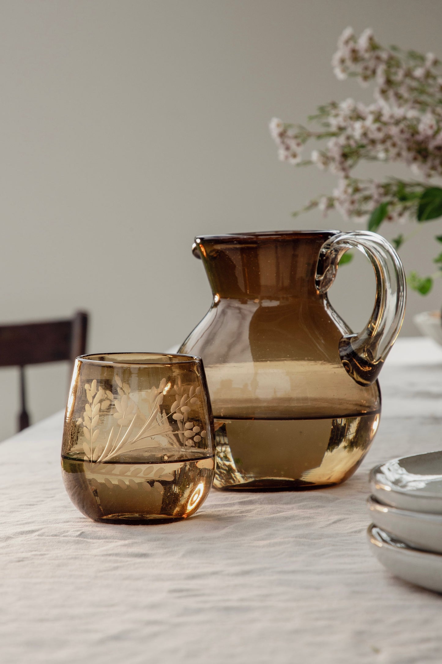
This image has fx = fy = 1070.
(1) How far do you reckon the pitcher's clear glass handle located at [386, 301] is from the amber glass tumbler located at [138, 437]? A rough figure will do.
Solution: 21 centimeters
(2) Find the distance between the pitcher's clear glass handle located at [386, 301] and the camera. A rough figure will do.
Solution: 76 centimeters
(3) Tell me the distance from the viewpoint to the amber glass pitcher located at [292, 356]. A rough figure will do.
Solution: 78 centimeters
